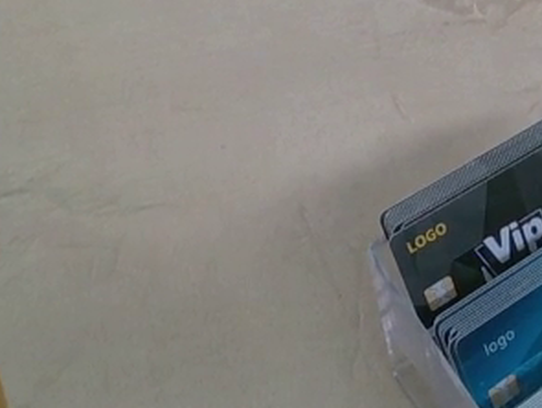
[request] Depth to the point at (342,401), please. In centimeters, please. Answer in a sentence.
[reply] The point at (342,401) sits 27.9 centimetres from the camera.
[request] Report the depth value at the point at (304,90). In centimeters, please. Answer in a sentence.
[reply] By my estimate, the point at (304,90) is 36.3 centimetres from the camera.
[request] What is the Euclidean distance between the point at (282,138) and the point at (429,366), in centimeters? Answer in a sentence.
[reply] The distance of the point at (282,138) from the point at (429,366) is about 14.8 centimetres.
[request] Tell me if the point at (397,383) is farther away than the point at (429,366).
[reply] Yes.
[request] Of the point at (335,223) and the point at (495,311), which is a longer way from the camera? Answer in a sentence.
[reply] Between the point at (335,223) and the point at (495,311), the one lying at greater depth is the point at (335,223).
[request] How far is the point at (282,138) from where the picture was taken, in centimeters? Answer in a sentence.
[reply] The z-distance from the camera to the point at (282,138) is 34.8 centimetres.
